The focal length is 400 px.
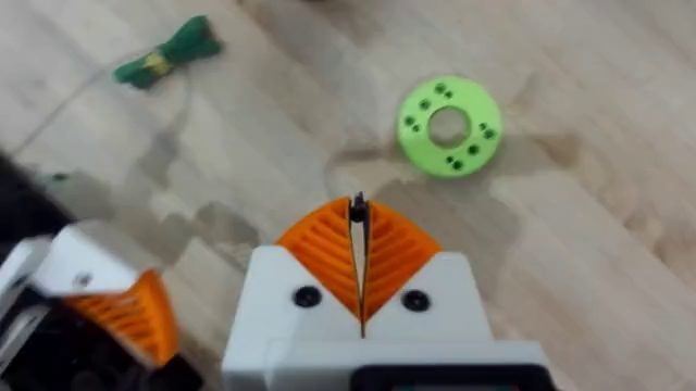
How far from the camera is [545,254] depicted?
1.212 ft

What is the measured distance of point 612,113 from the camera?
35.0 cm

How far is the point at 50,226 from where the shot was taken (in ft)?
1.351

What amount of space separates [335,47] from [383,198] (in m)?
0.149

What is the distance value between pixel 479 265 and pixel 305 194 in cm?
18.0

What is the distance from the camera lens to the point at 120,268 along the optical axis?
23.3 centimetres

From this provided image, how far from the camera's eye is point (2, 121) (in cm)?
42.0

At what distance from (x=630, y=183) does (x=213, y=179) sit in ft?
1.280

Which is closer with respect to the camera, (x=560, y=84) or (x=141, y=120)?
(x=560, y=84)

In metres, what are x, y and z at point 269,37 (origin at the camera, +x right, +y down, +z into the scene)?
(-0.079, -0.144, 0.375)

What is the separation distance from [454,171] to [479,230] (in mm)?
67

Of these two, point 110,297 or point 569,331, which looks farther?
point 569,331

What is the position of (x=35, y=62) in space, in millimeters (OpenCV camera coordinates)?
(-325, -130, 406)

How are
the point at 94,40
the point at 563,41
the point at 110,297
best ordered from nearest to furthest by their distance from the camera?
the point at 110,297
the point at 563,41
the point at 94,40

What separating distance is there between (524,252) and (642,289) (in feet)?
0.357

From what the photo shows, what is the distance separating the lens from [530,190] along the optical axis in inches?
14.37

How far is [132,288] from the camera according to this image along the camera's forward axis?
0.777ft

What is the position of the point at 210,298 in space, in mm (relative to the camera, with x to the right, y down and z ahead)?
(-149, 114, 416)

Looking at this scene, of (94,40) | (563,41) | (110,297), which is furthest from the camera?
(94,40)

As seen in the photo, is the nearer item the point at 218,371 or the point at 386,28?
the point at 386,28

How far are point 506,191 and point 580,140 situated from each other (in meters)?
0.078

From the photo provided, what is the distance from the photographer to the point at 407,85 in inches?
14.44

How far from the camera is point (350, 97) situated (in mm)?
374
